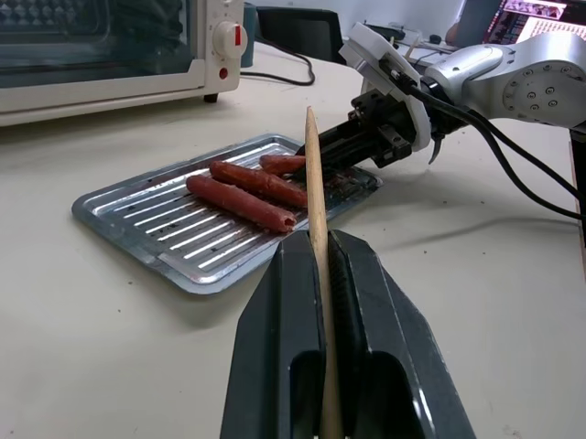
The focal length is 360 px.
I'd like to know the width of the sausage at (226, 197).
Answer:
16 mm
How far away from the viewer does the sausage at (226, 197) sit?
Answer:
255 mm
